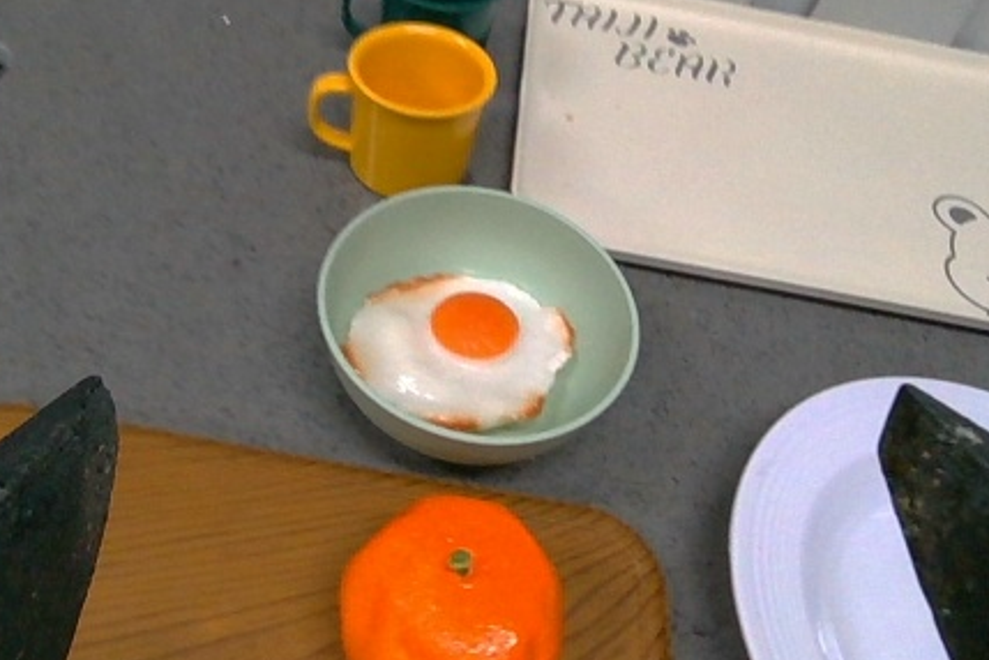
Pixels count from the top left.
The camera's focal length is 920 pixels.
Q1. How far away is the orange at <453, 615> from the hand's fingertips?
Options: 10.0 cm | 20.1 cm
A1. 20.1 cm

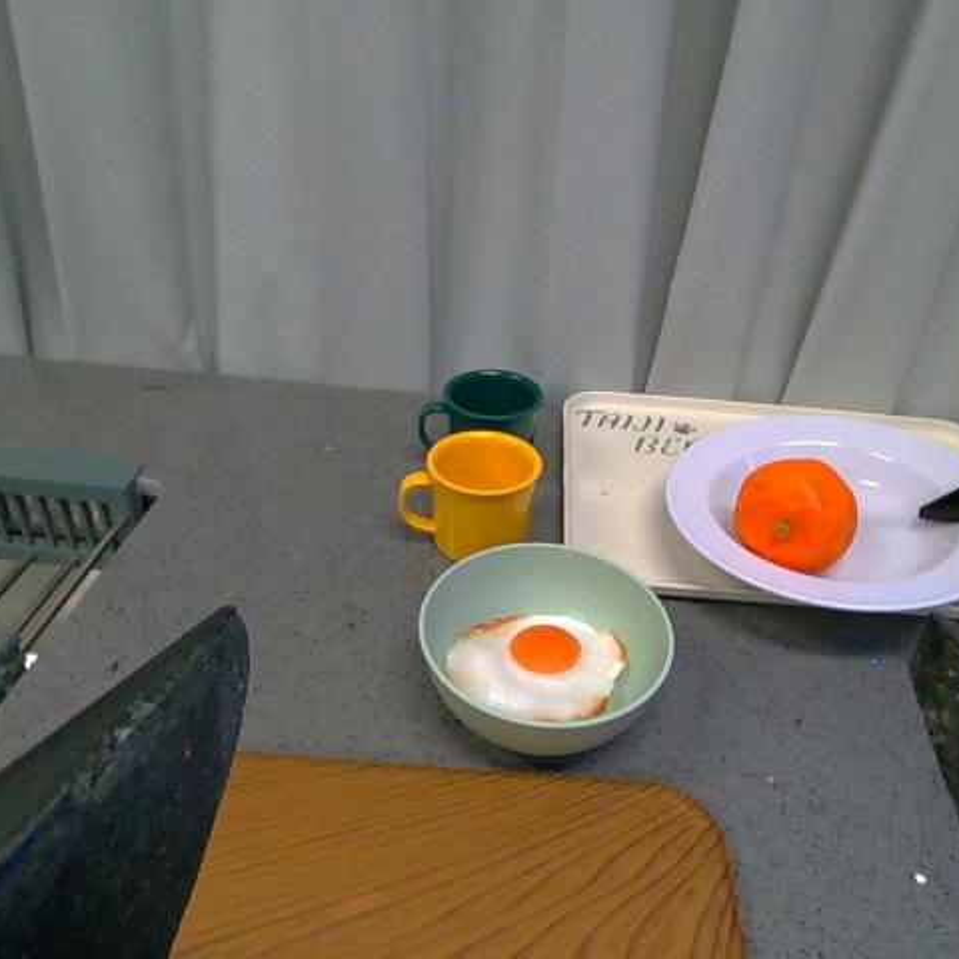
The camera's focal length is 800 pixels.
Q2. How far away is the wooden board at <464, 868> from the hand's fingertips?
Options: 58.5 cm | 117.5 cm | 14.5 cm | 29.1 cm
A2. 29.1 cm

